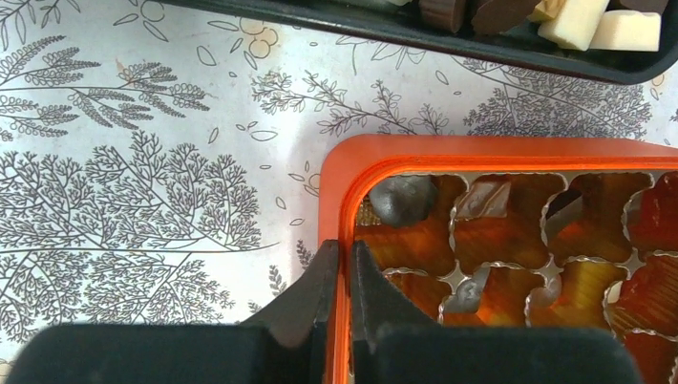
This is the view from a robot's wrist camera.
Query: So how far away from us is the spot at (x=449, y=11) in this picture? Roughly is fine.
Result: Approx. 15 centimeters.
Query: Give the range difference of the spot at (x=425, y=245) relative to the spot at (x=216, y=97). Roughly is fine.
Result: Approx. 3 centimeters.
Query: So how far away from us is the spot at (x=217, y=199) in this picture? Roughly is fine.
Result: Approx. 18 centimeters.
